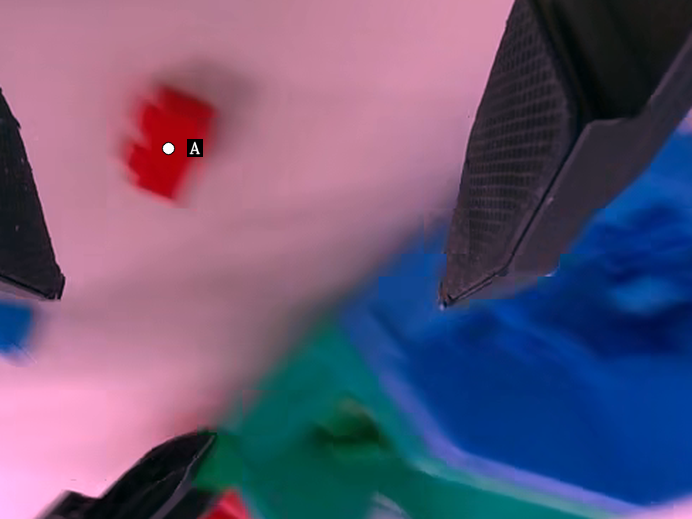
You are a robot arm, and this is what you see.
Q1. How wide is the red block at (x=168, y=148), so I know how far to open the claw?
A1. About 2.3 cm, judging by the image.

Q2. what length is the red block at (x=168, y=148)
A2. Estimated 3.6 cm.

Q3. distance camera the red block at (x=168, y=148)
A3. 18.1 cm, roughly.

